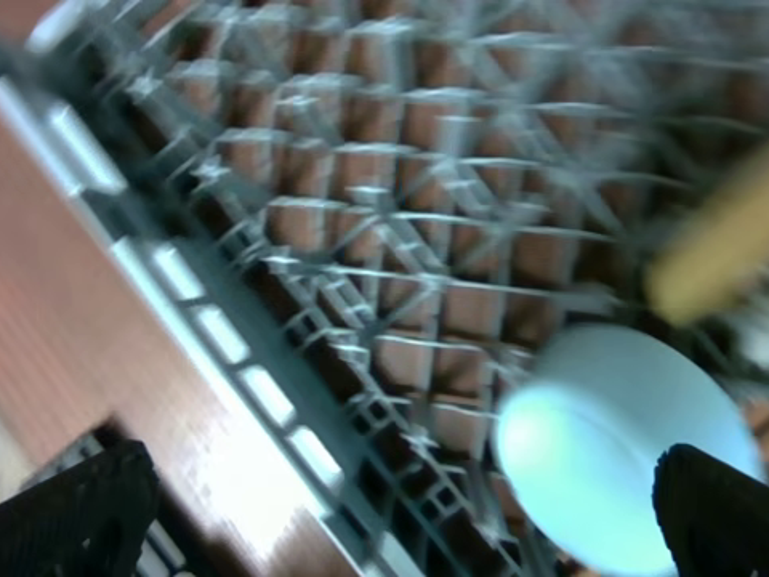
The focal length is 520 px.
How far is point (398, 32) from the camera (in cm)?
32.0
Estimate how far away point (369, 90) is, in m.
0.325
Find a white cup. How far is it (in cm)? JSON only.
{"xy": [614, 401], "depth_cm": 22.1}
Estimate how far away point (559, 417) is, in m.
0.232
